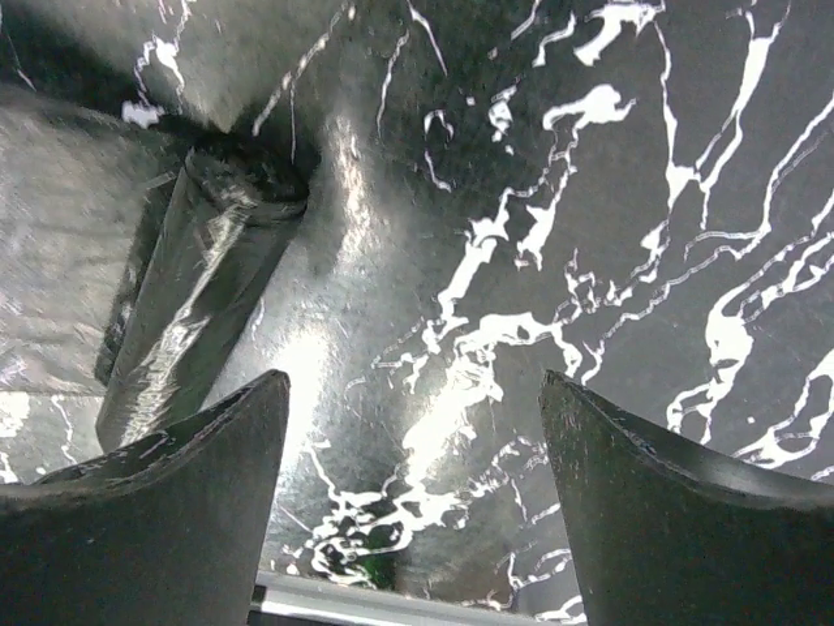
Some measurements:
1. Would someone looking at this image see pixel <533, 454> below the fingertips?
Yes.
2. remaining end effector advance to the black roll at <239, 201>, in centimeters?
The black roll at <239, 201>: 2.1cm.
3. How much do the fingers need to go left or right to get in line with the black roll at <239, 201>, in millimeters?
43mm to the left or so.
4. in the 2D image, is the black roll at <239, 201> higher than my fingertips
Yes.
